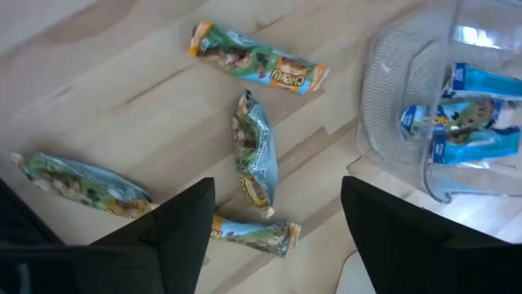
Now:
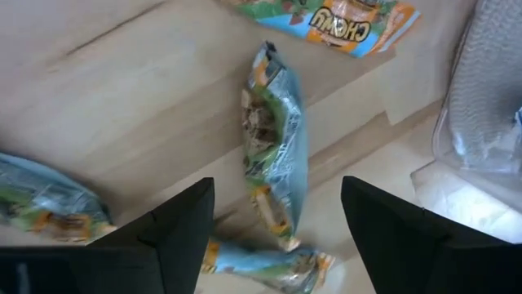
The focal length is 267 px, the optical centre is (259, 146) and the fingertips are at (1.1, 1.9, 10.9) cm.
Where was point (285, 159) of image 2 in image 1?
[261, 159]
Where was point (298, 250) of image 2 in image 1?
[276, 221]
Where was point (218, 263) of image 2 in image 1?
[223, 229]
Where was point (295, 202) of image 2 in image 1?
[270, 187]
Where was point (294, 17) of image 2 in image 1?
[260, 74]
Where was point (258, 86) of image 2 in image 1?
[242, 115]
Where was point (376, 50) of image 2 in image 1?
[311, 89]
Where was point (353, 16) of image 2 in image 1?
[293, 73]
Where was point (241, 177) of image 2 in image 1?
[234, 173]
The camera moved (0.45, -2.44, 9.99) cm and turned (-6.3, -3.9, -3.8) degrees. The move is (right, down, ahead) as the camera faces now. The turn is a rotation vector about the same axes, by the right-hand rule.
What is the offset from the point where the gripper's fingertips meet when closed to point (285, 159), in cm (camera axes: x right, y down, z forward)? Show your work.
Match in image 1: (261, 159)
Lens distortion: small
Without the rotation = (261, 159) rotated by (6.3, 3.9, 3.8) degrees = (279, 130)
Shift in y = 130 - 159 = -29 px
Pixels from centre = 130 - 146 = -16 px
Depth = (focal length * move down - pixels from centre * move ahead) / shift = (267 * (-2.44) - (-16) * 9.99) / (-29) = (-651.48 - (-159.84)) / (-29) = -491.64 / (-29) = 17.0 cm
Right of the camera = (x - centre x) * depth / focal length = (285 - 259) * 17.0 / 267 = 1.7 cm
Down from the camera = (y - centre y) * depth / focal length = (159 - 146) * 17.0 / 267 = 0.8 cm
Offset = (right, down, depth) - fingertips = (1.7, 0.8, 17.0) - (1.1, 1.9, 10.9) = (0.6, -1.1, 6.1) cm
Between the fingers? no
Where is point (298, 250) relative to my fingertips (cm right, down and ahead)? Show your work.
Match in image 1: (276, 221)
Lens distortion: small
Without the rotation = (276, 221) rotated by (6.3, 3.9, 3.8) degrees = (290, 192)
Shift in y = 192 - 250 = -58 px
Pixels from centre = 192 - 146 = 46 px
Depth = (focal length * move down - pixels from centre * move ahead) / shift = (267 * (-2.44) - 46 * 9.99) / (-58) = (-651.48 - 459.54) / (-58) = -1111.02 / (-58) = 19.2 cm
Right of the camera = (x - centre x) * depth / focal length = (298 - 259) * 19.2 / 267 = 2.8 cm
Down from the camera = (y - centre y) * depth / focal length = (250 - 146) * 19.2 / 267 = 7.5 cm
Offset = (right, down, depth) - fingertips = (2.8, 7.5, 19.2) - (1.1, 1.9, 10.9) = (1.7, 5.6, 8.3) cm
Between the fingers? no
